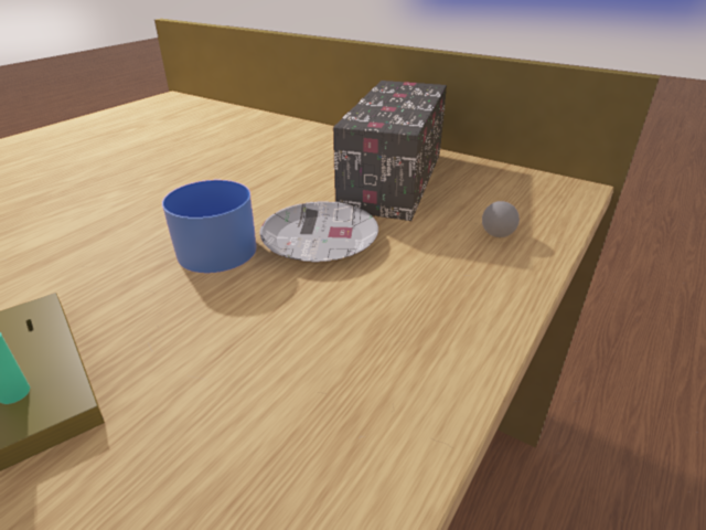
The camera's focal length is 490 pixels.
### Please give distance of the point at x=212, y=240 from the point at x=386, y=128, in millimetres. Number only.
241

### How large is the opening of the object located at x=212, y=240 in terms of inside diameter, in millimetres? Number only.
90

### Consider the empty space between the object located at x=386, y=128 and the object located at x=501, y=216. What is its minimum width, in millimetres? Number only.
85

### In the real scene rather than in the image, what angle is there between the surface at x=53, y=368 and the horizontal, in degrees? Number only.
0

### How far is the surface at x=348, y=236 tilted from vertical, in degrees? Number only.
90

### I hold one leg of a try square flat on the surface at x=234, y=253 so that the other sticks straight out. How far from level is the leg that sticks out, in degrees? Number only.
2

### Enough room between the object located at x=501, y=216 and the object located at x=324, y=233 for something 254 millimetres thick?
No.

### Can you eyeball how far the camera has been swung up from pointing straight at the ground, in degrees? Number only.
56

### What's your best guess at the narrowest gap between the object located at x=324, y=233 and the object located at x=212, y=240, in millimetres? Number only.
5

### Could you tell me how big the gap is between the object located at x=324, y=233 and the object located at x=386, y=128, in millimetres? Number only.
6

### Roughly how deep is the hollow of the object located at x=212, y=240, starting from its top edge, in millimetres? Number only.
64

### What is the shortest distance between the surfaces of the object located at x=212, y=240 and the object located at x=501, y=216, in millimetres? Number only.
267

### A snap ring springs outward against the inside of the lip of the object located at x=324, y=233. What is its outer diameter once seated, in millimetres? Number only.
134

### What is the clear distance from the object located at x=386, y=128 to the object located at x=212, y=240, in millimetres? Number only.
119

